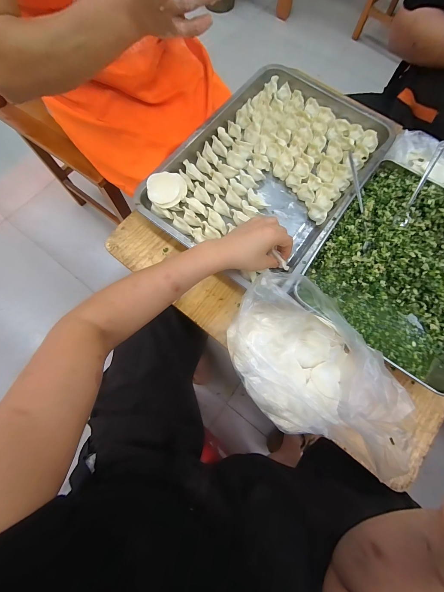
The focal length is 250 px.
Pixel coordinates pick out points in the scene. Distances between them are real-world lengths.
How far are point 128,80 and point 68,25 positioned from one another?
19.7 centimetres

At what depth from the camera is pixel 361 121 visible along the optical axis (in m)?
0.532

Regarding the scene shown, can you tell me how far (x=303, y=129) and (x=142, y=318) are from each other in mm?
511

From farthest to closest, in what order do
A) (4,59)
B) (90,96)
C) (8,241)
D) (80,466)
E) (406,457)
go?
1. (8,241)
2. (90,96)
3. (80,466)
4. (4,59)
5. (406,457)

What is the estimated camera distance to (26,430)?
0.199 metres

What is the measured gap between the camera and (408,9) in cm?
51.5

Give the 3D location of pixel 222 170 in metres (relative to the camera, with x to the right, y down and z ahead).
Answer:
(0.002, -0.255, 0.503)

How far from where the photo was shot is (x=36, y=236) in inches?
38.03

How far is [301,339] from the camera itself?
418 millimetres

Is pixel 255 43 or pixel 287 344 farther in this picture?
pixel 255 43

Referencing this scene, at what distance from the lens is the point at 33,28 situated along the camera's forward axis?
294 millimetres

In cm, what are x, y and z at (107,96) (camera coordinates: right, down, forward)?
(-22.5, -39.4, 48.8)

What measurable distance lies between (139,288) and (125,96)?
442 mm

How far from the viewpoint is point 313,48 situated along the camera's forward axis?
1365mm

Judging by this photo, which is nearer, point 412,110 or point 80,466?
point 80,466

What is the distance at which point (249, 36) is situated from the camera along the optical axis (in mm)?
1440

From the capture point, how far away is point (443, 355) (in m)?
0.418

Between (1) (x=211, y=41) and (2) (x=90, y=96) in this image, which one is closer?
(2) (x=90, y=96)

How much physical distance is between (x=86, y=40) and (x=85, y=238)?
863 mm

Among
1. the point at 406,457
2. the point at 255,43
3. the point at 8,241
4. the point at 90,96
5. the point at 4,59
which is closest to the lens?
the point at 406,457

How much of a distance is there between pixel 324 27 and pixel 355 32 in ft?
0.604

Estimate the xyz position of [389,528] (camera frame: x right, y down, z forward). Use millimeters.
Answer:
(172, 238, 269)

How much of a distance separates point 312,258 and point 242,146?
0.909 feet
